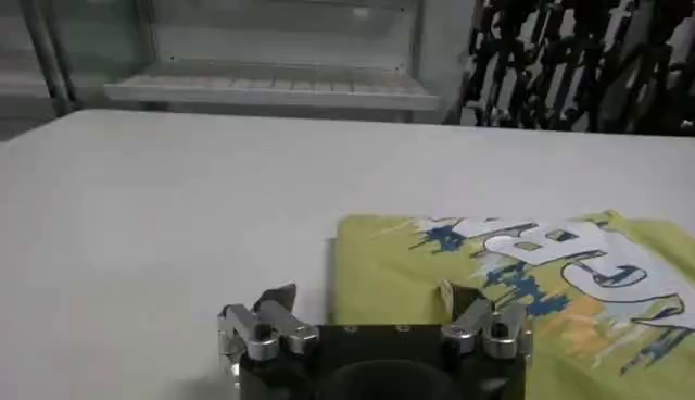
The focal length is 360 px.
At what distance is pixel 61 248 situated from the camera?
262 mm

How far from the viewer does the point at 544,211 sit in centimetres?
35.9

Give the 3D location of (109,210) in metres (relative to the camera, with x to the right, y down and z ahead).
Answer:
(-0.208, 0.005, 0.309)

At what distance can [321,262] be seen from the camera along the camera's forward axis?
10.56 inches

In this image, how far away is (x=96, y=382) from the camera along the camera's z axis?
0.177 meters

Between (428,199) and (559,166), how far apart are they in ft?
0.731

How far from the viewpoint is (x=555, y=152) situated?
19.99 inches

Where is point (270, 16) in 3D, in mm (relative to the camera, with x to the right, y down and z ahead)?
(-262, -631, 1200)

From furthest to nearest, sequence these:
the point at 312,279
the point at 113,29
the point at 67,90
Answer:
the point at 113,29 → the point at 67,90 → the point at 312,279

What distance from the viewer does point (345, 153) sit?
1.484 ft

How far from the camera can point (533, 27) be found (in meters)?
1.016

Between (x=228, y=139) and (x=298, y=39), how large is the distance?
916mm

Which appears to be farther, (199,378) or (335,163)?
(335,163)

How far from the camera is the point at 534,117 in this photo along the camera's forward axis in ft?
3.981

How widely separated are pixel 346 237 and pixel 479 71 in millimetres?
1128

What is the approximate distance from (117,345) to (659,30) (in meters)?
1.636

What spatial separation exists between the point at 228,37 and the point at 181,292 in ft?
3.947

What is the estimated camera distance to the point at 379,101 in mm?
989

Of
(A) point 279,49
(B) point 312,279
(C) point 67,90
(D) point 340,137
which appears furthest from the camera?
(A) point 279,49

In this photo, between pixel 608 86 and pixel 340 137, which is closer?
pixel 340 137

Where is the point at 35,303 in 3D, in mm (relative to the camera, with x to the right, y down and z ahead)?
(-191, 61, 217)

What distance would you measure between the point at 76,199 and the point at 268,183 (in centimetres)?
17.2

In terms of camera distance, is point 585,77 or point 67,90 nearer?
point 67,90
